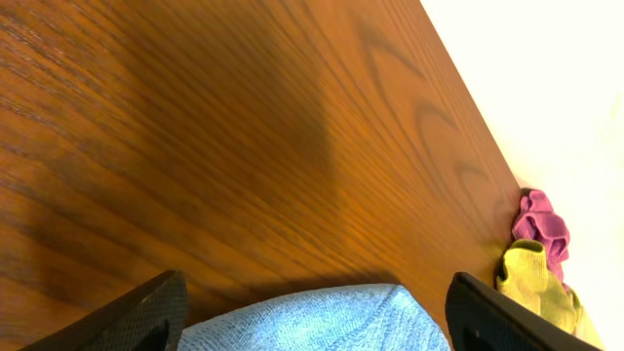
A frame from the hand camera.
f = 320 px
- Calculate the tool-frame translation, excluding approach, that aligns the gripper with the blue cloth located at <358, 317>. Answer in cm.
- 3.0 centimeters right, 10.5 centimeters down.
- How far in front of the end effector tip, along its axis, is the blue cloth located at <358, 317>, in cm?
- 7.7 centimeters.
